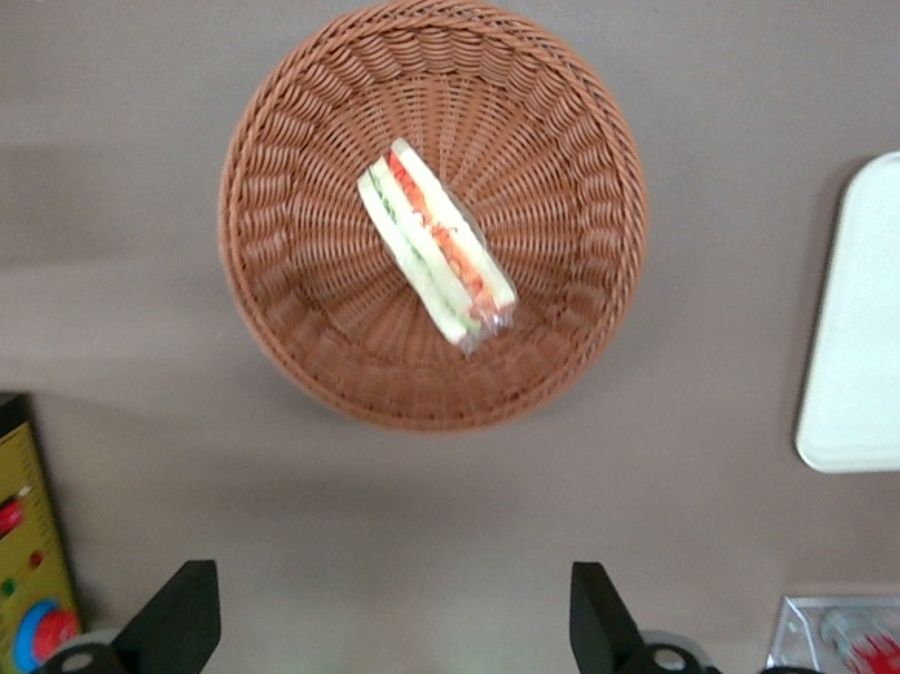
Q: How far away from the viewer does the round reddish-brown basket at (303, 295) sit? Give it in inches. A rough figure will do. Number only.
A: 18
Q: Tell me if the tool tip is pointed at the round reddish-brown basket at (303, 295) with no more than 2 in of miss. Return a boolean.
A: False
Q: What three-part shift, in the hand's frame, reaches the sandwich at (437, 249)? Give it in inches. A rough figure will do. Number only. Use signs: + is right and up and forward.
A: +0, +4, +9
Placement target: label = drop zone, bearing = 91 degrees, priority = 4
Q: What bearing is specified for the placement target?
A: The specified bearing is 91 degrees.
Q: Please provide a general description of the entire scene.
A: A wrapped sandwich lies in a round, reddish-brown woven basket, seen from above. A pale, rounded-corner object is partly visible at the right, a yellow device with red, blue and green parts is at the lower left, and a clear container holding something with red on it is at the lower right. Two black gripper fingers extend into view along the bottom edge.
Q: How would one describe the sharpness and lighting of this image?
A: The image is slightly soft, with diffuse lighting and faint shadows on the surface.
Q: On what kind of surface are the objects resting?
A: A plain grey surface
